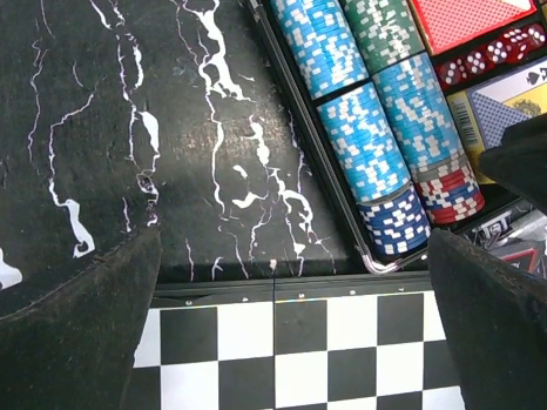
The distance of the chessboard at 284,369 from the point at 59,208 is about 18cm.
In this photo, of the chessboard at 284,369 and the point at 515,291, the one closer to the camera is the point at 515,291.
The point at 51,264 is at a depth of 30cm.
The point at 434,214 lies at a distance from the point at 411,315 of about 7cm.
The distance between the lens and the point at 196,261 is 31cm.
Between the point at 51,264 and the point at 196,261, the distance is 9cm.
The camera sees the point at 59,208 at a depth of 30cm.
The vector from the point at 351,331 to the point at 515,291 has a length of 23cm.
